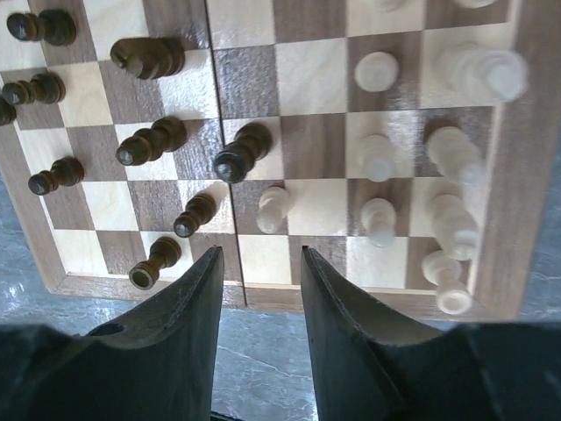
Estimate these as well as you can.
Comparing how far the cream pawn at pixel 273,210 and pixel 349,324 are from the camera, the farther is the cream pawn at pixel 273,210.
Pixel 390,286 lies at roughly 7.9 in from the camera.
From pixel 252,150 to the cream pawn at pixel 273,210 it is 1.4 in.
